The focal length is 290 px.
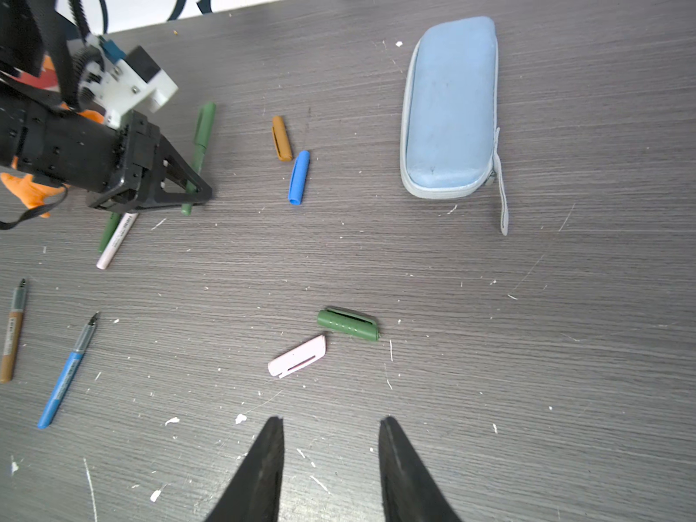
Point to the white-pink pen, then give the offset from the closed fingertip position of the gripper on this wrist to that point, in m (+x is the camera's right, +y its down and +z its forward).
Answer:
(117, 242), offset (-0.284, -0.074, 0.258)

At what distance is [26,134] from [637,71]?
524 mm

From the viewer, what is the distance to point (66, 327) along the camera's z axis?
0.339 meters

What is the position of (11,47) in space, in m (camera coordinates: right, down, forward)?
(-0.225, -0.135, 0.185)

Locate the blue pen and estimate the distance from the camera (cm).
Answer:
[67,370], 31.1 cm

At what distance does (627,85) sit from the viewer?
288mm

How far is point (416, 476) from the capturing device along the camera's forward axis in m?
0.068

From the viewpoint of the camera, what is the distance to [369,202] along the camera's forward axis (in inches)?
12.00

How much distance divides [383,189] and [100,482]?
40.0 cm

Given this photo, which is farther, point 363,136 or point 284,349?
point 363,136

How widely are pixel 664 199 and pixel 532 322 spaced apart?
14.3 centimetres

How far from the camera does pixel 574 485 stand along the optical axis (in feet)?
0.697

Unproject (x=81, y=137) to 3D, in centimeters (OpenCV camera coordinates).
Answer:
(-22.4, -9.8, 23.4)

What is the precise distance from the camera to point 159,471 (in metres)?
0.271

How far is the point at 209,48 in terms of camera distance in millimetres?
427

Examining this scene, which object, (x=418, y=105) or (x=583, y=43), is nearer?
(x=418, y=105)

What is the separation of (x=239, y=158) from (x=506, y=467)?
0.389 meters

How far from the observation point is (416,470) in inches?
2.73
